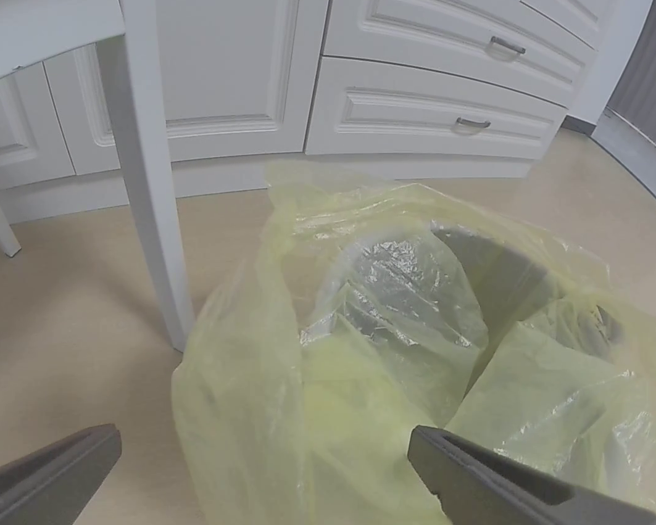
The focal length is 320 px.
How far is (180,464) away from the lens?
0.275 meters

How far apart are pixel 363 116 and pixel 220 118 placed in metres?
0.260

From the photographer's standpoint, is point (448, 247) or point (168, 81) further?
point (168, 81)

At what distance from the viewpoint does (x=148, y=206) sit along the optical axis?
19.4cm

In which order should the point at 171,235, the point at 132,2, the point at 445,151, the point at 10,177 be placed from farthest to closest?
the point at 445,151 → the point at 10,177 → the point at 171,235 → the point at 132,2

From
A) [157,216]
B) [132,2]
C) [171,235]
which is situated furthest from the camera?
[171,235]

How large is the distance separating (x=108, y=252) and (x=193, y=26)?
0.362m

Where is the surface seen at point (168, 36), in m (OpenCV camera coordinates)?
(-0.198, -0.307, 0.338)

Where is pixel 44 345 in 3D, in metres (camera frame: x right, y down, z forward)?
(-0.365, 0.110, 0.304)

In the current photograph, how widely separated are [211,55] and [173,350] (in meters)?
0.409

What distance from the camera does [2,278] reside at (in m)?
0.340

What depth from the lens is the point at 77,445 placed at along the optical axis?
6.0 cm

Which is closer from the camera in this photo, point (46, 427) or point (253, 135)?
point (46, 427)

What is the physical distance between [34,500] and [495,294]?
294mm

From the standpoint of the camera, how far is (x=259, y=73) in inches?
17.06

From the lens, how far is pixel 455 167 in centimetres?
79.3

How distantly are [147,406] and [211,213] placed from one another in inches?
13.81

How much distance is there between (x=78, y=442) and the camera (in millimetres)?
61

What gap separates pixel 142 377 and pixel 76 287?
18.7 centimetres

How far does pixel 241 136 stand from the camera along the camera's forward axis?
50.1cm

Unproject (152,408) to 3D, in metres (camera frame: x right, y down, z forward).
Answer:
(-0.194, 0.168, 0.305)

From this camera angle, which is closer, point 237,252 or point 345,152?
point 237,252

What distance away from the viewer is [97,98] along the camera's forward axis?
34.7 cm
